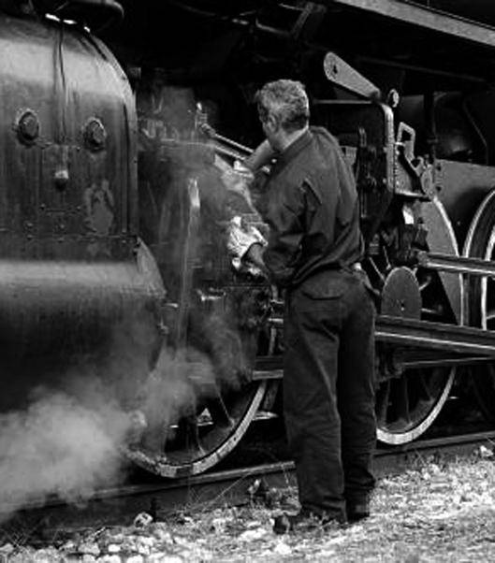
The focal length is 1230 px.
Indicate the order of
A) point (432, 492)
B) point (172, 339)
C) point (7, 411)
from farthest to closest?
point (432, 492)
point (172, 339)
point (7, 411)

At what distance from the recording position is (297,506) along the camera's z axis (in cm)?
541

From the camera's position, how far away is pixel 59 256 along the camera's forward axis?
4.08 meters

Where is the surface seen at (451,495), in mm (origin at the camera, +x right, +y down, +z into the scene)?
(962, 1008, 5809)

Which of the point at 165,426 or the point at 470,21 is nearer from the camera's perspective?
the point at 165,426

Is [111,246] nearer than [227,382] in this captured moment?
Yes

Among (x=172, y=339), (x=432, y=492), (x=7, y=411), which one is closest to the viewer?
(x=7, y=411)

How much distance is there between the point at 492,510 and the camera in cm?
520

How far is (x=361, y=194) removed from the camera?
6031mm

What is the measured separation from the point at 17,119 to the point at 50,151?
165 mm

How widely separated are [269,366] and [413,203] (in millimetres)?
1292

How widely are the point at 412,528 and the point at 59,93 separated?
2.18 meters

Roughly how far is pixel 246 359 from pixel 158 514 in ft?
2.55

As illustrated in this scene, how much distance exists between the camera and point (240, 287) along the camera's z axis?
5301 mm

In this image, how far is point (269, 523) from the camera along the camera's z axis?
504cm

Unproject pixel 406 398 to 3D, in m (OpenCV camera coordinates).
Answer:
(0.88, 0.65, 6.82)

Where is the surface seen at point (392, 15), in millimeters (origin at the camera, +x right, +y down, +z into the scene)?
(655, -1203, 5566)

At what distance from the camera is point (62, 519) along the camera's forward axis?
4785 mm

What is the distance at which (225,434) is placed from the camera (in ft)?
18.2

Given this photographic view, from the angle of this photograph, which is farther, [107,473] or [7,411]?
[107,473]

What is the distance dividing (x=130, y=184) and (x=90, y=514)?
4.61ft

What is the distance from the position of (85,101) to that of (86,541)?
1.64 metres

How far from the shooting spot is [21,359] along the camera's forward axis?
397cm
